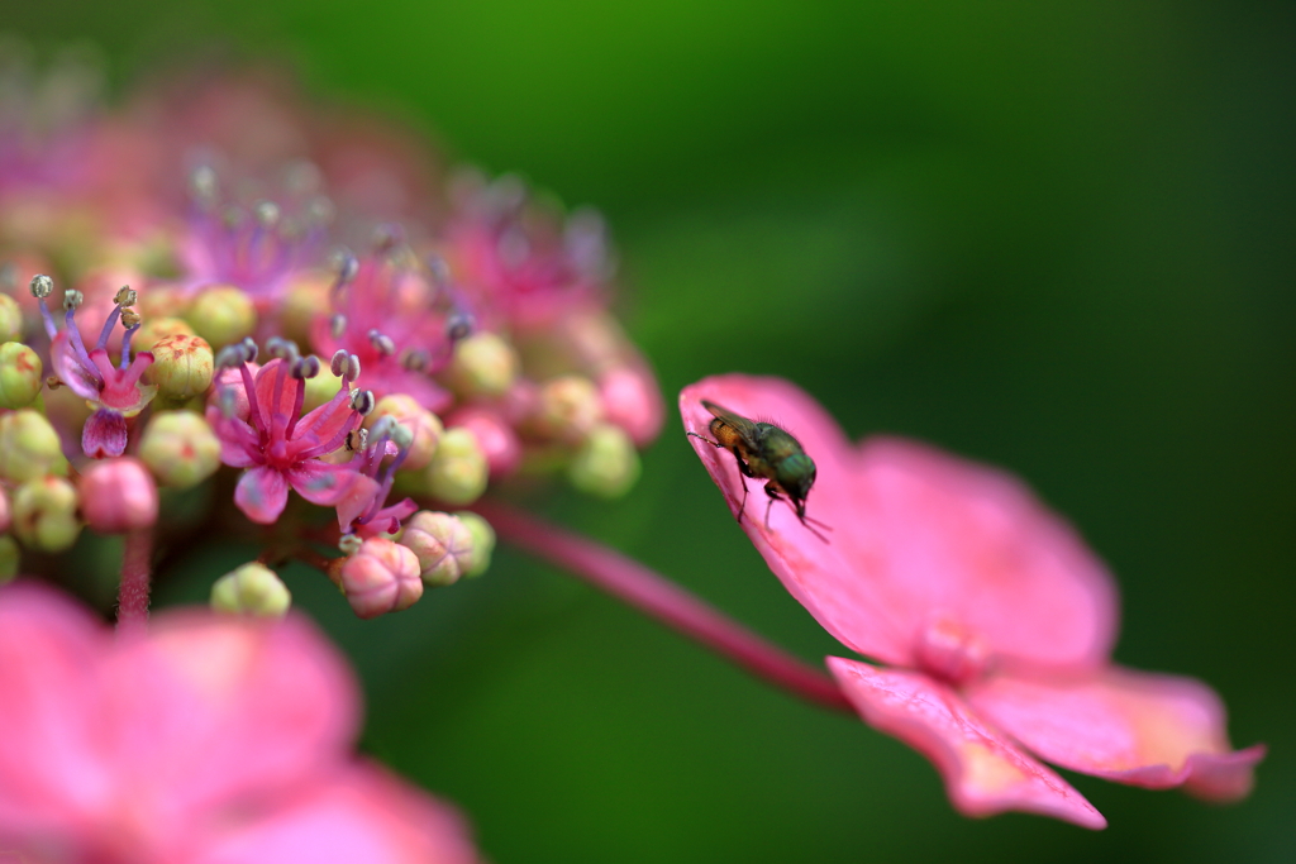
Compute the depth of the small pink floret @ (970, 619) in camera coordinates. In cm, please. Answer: 9.3 cm
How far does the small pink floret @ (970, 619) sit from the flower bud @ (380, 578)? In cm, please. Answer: 3.2 cm
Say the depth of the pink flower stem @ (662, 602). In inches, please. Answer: 3.4 in
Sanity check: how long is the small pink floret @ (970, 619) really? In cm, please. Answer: 3.3 cm
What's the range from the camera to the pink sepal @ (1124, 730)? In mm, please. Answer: 87 mm
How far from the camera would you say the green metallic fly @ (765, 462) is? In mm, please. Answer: 80 mm
